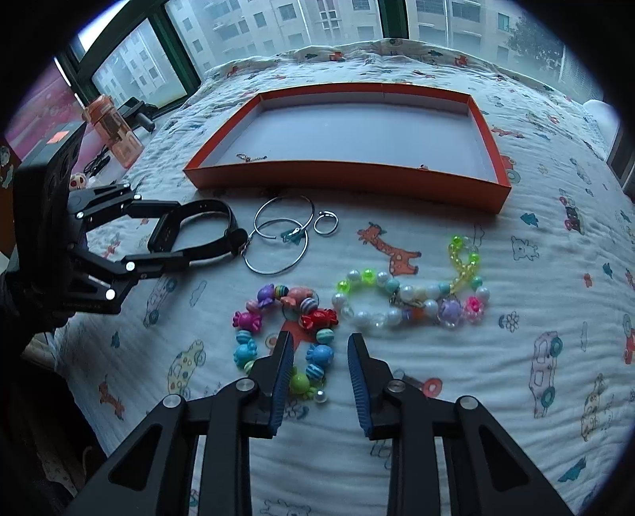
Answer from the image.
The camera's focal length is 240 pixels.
- At what distance from the camera does the spot at pixel (293, 259) appear? [inches] Tell me briefly.
- 6.5 inches.
- At what distance from the camera does the spot at pixel (390, 238) appear? [inches] Tell me briefly.
- 6.2 inches.
- At what distance from the camera does the spot at pixel (362, 371) appear? [inches] Tell me briefly.
- 3.2 inches.
- At what distance from the camera does the spot at pixel (274, 377) appear? [inches] Tell me briefly.
- 3.1 inches.
- At what distance from the camera does the spot at pixel (382, 403) appear? [inches] Tell me briefly.
- 2.6 inches.
- At what distance from the camera does the spot at pixel (335, 105) appear? [inches] Tell me briefly.
- 10.5 inches.
- Can you estimate how far the spot at pixel (362, 371) is from the spot at pixel (274, 377)? [inches] Tell me briefly.
- About 1.2 inches, straight-line.
